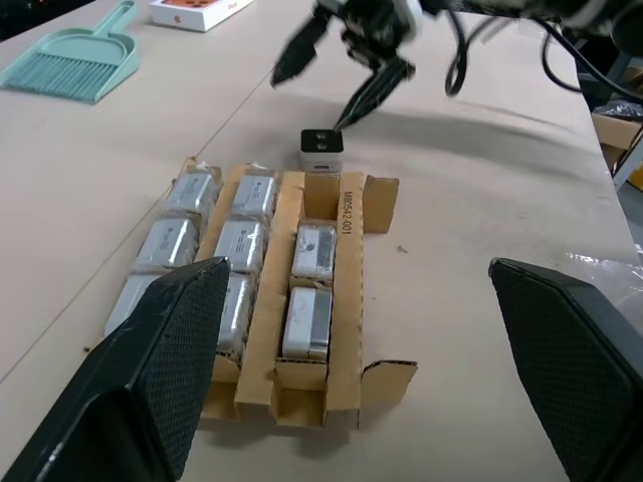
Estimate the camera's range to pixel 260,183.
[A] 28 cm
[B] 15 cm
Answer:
A
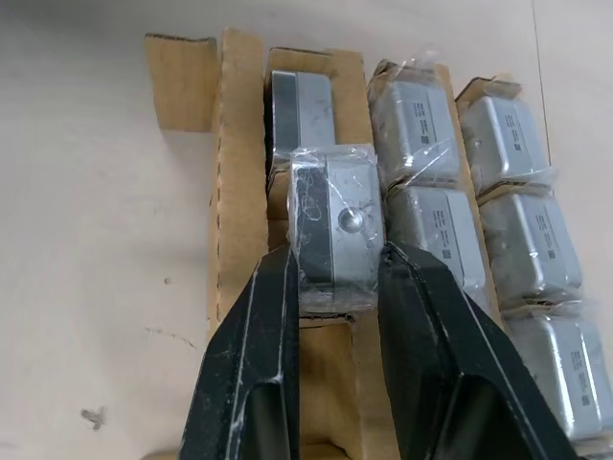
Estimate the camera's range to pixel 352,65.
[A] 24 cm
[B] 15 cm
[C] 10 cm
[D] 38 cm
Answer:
B
